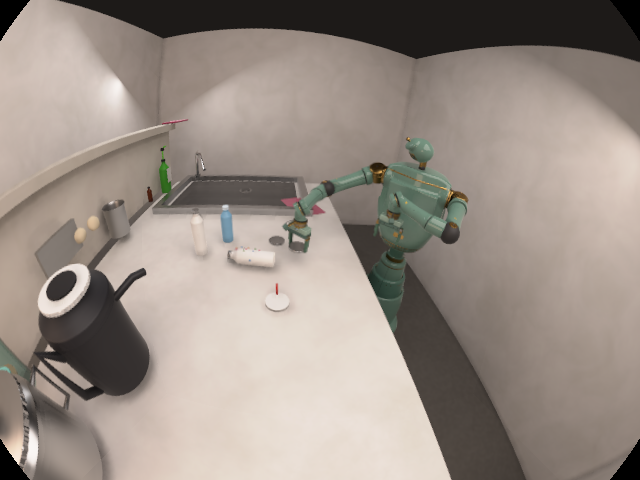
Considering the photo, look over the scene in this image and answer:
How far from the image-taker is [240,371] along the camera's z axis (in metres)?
0.636

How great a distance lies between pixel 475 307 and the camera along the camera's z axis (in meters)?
1.609

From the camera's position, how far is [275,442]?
17.82 inches

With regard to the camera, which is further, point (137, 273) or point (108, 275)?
point (108, 275)

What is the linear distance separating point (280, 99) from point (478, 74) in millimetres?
2209

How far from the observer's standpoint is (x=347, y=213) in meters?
3.387

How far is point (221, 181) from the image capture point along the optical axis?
2098 mm

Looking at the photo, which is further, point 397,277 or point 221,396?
point 397,277

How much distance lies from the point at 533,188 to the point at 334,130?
7.658ft

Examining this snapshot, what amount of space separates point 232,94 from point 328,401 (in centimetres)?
299.7

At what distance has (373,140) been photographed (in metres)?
2.823

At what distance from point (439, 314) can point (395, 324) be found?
0.808m

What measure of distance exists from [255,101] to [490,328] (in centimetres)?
338.2

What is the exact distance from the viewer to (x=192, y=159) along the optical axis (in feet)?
8.370

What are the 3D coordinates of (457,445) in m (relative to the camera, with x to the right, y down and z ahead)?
(0.969, 1.448, 0.910)

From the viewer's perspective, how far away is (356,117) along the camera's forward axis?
2.621m

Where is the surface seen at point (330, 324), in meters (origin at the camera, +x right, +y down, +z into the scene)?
(0.042, 0.339, 0.866)

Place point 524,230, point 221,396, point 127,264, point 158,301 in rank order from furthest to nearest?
point 524,230, point 127,264, point 158,301, point 221,396

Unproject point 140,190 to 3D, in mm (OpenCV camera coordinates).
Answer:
(-1486, -410, 1437)

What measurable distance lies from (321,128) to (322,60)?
2.975 ft

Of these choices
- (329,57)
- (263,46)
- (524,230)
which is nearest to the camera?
(524,230)

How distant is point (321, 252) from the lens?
1.286m

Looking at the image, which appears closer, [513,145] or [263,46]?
[513,145]
